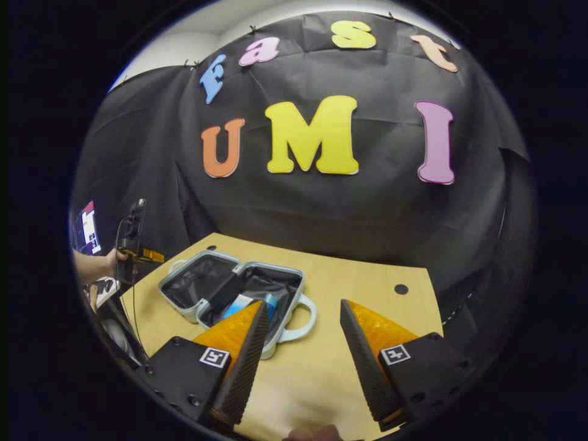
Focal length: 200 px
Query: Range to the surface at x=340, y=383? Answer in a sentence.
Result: In camera coordinates, the surface at x=340, y=383 has a depth of 28.6 centimetres.
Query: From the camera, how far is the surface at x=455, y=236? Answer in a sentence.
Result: As far as I can tell, the surface at x=455, y=236 is 62.9 centimetres from the camera.
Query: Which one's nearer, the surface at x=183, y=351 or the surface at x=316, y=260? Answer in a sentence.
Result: Checking the surface at x=183, y=351 against the surface at x=316, y=260, the one with less depth is the surface at x=183, y=351.
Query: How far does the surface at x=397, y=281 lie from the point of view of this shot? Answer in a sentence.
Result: The surface at x=397, y=281 has a depth from the camera of 63.0 centimetres.
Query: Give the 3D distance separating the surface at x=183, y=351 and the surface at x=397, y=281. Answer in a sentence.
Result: The real-world distance between the surface at x=183, y=351 and the surface at x=397, y=281 is approximately 73.0 centimetres.
